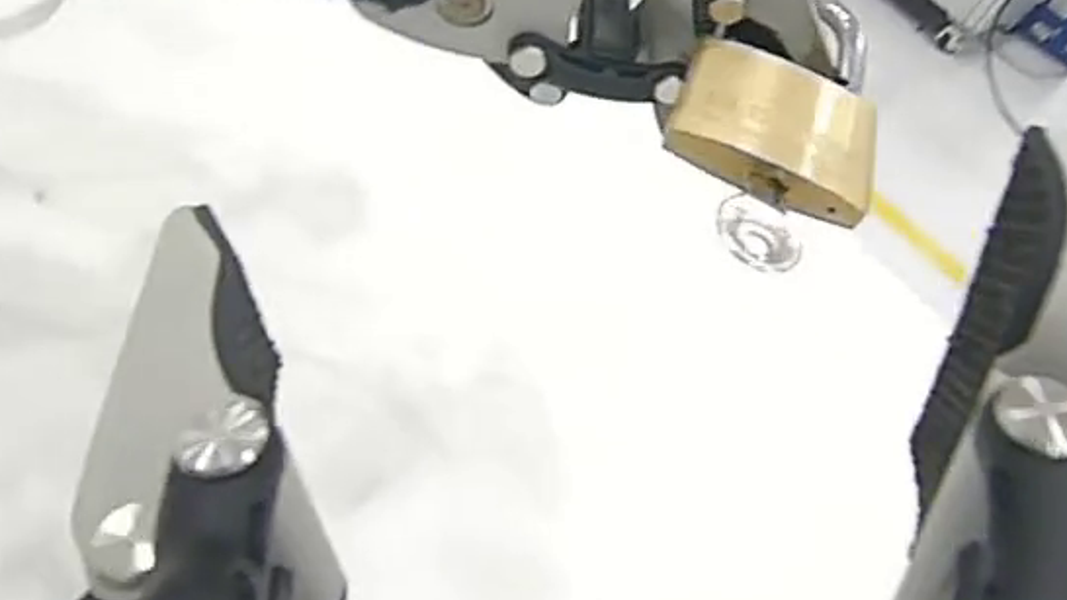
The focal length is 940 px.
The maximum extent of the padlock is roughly 2 inches.
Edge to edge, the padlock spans 1 inch.
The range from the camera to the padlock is 8 inches.
